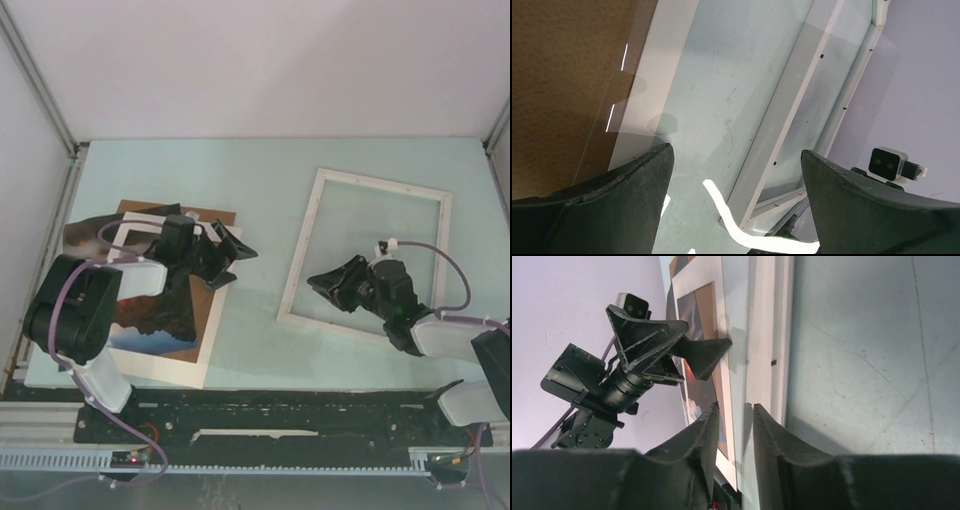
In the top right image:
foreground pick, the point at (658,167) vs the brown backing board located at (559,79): the brown backing board located at (559,79)
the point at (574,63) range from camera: 9.0 cm
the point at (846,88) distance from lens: 51.6 cm
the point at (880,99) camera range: 68.8 cm
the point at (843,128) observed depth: 75.5 cm
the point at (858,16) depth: 40.6 cm
